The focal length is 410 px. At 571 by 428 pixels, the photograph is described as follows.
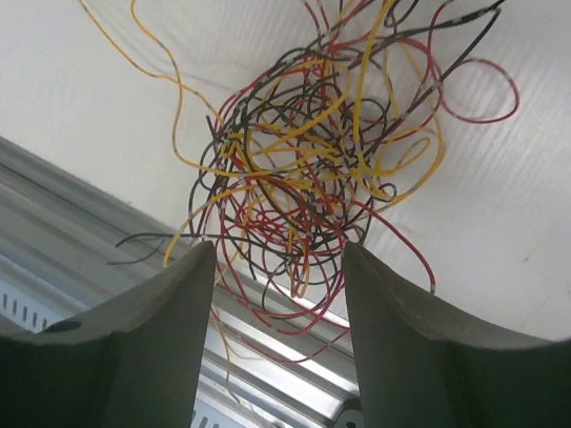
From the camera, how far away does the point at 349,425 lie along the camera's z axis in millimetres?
285

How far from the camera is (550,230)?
21.5 centimetres

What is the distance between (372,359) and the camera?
0.338ft

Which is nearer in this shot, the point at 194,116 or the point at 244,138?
the point at 244,138

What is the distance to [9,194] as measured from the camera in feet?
1.061

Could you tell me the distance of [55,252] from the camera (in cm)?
32.9

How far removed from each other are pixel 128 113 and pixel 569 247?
0.269m

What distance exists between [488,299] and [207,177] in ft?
0.607

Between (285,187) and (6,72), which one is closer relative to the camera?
(285,187)

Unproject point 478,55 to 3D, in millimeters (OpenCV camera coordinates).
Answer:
(94, -77, 198)

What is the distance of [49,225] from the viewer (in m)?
0.322

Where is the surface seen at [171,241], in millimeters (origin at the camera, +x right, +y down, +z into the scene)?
(-80, 19, 294)

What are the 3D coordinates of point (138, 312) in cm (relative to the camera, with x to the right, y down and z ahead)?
(-3.0, 2.0, 8.4)

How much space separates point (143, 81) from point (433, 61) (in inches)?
6.77

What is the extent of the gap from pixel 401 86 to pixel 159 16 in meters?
0.147

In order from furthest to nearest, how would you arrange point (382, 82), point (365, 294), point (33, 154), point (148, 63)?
1. point (33, 154)
2. point (148, 63)
3. point (382, 82)
4. point (365, 294)

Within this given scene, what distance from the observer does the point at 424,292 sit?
0.320ft

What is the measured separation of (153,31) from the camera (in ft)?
0.801

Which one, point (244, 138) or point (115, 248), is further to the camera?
point (115, 248)

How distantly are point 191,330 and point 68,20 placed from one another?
0.240m

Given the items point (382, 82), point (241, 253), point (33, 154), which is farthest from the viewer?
point (33, 154)

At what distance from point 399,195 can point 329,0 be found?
110mm

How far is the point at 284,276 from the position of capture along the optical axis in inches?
10.84
